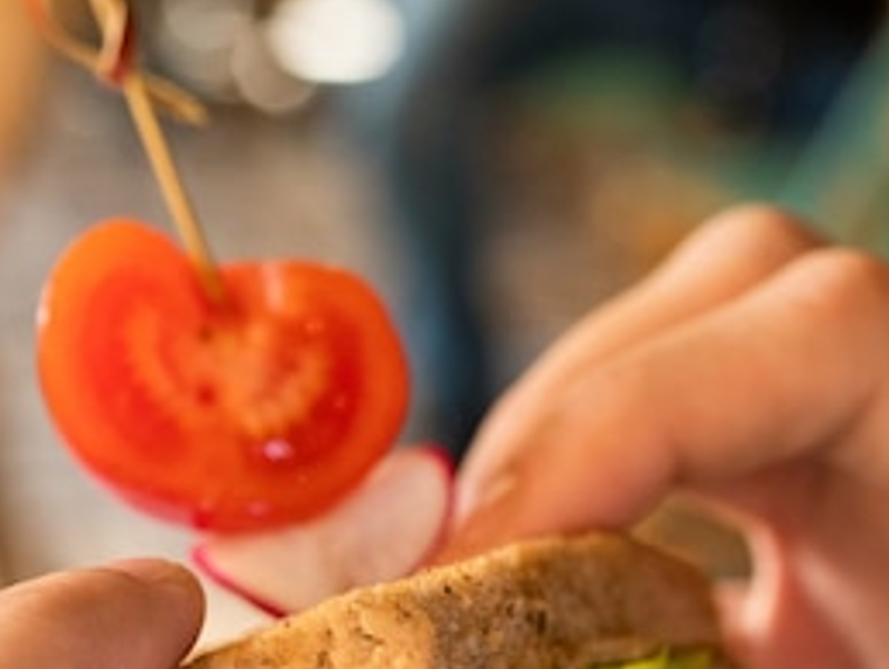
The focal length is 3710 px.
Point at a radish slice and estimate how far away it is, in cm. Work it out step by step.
Pixel: (339, 539)
Edges: (222, 584), (449, 491)
Apparent span = √((449 - 222)² + (584 - 491)²) = 245 px
Actual span ≈ 2.9 cm
Depth = focal length × actual span / apparent span = 3710 × 2.9 / 245 = 43.9 cm
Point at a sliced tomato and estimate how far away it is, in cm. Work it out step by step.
Pixel: (218, 377)
Edges: (39, 329), (397, 429)
Apparent span = √((397 - 39)² + (429 - 329)²) = 372 px
Actual span ≈ 4.3 cm
Depth = focal length × actual span / apparent span = 3710 × 4.3 / 372 = 42.9 cm
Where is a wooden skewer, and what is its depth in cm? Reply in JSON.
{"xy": [125, 81], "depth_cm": 40.9}
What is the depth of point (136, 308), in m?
0.421
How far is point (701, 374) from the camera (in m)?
0.471
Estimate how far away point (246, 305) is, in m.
0.427
